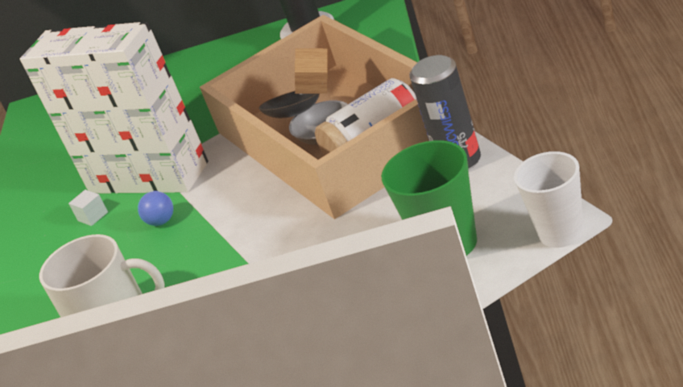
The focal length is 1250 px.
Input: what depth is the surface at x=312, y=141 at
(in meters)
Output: roughly 1.55 m
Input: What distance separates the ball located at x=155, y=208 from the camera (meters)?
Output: roughly 1.52 m
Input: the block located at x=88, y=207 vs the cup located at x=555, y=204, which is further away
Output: the block
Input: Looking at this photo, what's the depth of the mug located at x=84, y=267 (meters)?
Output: roughly 1.42 m
